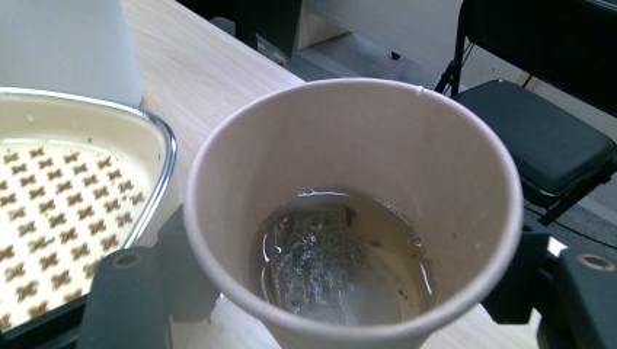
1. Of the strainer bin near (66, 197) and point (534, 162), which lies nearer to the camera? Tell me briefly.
The strainer bin near (66, 197), it seems.
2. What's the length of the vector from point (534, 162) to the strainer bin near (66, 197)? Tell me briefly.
Looks like 88.7 cm.
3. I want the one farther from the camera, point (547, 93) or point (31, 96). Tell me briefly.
point (547, 93)
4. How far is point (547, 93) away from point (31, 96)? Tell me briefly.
Around 148.5 cm, point to point.
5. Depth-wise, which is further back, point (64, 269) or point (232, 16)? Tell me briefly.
My answer is point (232, 16).
